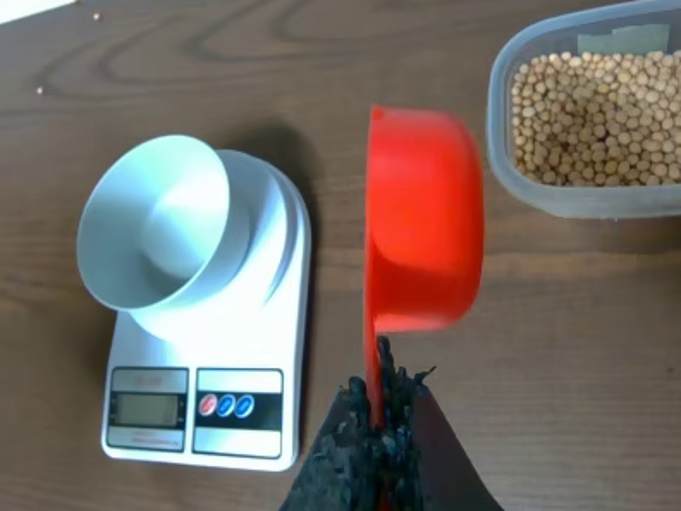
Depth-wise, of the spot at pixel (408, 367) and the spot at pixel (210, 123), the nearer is the spot at pixel (408, 367).
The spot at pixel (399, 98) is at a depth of 41.6 cm.
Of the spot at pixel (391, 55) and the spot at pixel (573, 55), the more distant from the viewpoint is the spot at pixel (391, 55).
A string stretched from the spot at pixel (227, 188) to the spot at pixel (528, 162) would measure 17.8 cm.
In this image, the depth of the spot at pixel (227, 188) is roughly 34.3 cm.
